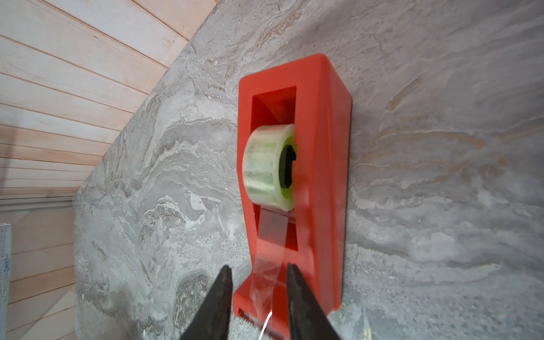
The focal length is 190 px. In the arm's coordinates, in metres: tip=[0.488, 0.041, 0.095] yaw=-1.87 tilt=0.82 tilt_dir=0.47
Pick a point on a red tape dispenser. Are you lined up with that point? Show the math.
Red tape dispenser: pixel (293, 98)
Spot straight below the gripper: (262, 276)
Offset right in the picture ≈ 0.009 m
Offset up in the picture ≈ 0.091 m
Picture right, in the arm's axes = (cos(yaw), sin(yaw)) = (cos(-1.87), sin(-1.87)) = (-0.295, -0.956)
Picture up, in the arm's axes = (-sin(yaw), cos(yaw)) = (0.956, -0.295)
Move = offset right × picture right + offset up × picture up = 0.009 × (-0.295, -0.956) + 0.091 × (0.956, -0.295) = (0.084, -0.035) m
Target = tip + move = (0.488, 0.041) + (0.084, -0.035) = (0.572, 0.006) m
Length of the move = √(0.084² + (-0.035)²) = 0.091 m
Lined up (within 0.02 m)? 0.091 ≥ 0.02, so no
